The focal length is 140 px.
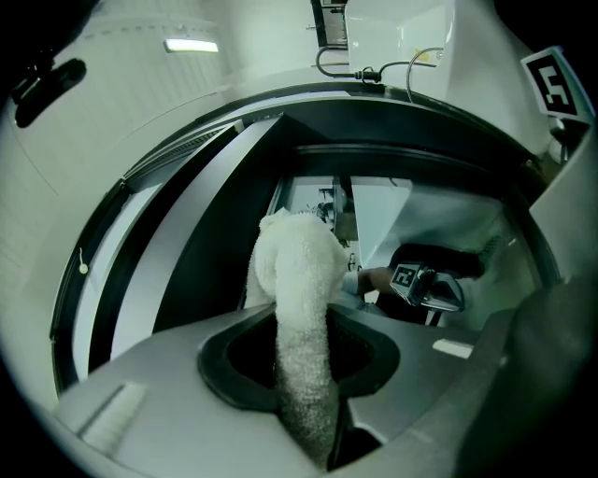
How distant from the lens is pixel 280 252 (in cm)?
8.9

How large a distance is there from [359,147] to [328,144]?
0.072 m

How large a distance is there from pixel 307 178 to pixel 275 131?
0.181m

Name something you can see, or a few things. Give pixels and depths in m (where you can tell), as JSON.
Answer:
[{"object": "cloth", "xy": [293, 270], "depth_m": 0.082}, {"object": "glass", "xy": [425, 220]}]

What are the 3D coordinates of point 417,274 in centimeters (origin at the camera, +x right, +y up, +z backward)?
(30.3, -10.1, -29.1)

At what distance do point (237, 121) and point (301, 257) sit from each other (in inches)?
12.78

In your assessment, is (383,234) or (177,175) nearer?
(177,175)

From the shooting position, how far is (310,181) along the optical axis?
0.379 meters

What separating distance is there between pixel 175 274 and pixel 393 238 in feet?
2.266

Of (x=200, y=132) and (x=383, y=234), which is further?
(x=383, y=234)

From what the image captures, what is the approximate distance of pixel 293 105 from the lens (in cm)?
22.8

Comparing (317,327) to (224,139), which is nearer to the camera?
(317,327)

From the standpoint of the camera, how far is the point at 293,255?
0.280 feet

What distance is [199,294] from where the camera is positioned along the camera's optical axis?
87 millimetres

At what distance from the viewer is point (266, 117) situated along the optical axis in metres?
0.248

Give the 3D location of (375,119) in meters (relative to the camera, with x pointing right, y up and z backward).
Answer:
(0.159, 0.243, -0.221)

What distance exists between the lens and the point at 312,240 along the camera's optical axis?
94 mm

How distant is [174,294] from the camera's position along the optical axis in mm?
67
